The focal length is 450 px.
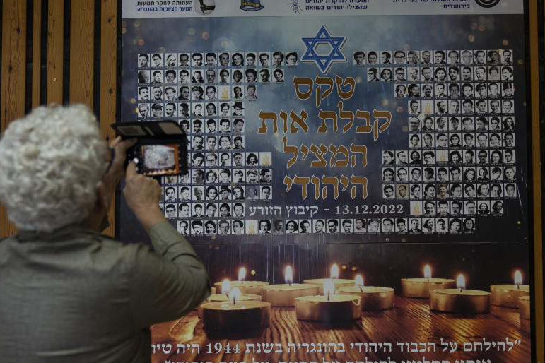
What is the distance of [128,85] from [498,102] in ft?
6.74

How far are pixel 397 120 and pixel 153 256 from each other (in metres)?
1.75

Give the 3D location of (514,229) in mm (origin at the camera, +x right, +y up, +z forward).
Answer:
(1326, -265, 2437)

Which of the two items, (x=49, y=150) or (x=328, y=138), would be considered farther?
(x=328, y=138)

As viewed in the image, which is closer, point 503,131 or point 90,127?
point 90,127

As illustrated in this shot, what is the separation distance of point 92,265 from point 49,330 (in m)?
0.18

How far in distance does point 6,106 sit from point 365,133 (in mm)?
2019

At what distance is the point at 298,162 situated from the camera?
8.18 feet

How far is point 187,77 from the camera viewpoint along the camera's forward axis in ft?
8.35

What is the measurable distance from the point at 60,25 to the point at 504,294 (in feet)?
9.50

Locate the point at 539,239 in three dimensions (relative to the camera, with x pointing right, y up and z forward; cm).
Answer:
(148, -32, 247)

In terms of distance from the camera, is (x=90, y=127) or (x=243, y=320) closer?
(x=90, y=127)

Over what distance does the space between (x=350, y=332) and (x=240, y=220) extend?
0.85 meters

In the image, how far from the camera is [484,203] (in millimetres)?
2454

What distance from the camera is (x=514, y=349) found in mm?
2416

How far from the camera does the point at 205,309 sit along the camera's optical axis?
248 centimetres

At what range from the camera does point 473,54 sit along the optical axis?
8.18 ft

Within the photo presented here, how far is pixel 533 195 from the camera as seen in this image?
2473mm

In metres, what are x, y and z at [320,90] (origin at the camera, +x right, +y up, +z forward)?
(0.27, 0.51, 2.51)

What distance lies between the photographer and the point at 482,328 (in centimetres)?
244

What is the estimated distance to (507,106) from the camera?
2.47 m
